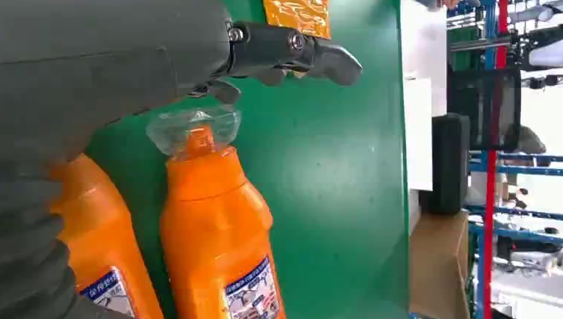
- Could you estimate how far the surface at (207, 317) is from the camera?
- About 7.9in.
- please estimate depth for the surface at (152, 150)
- About 8.9in.
- Give the depth of the surface at (204, 266) relative to the camera.
- About 7.7in.
- How far is the surface at (189, 153) to the surface at (152, 150)?
- About 1.8in.
- In this picture, how far from the camera is the surface at (190, 167)?
- About 7.8in.
- Guess how far the surface at (174, 221) is from the lens.
- About 7.9in.
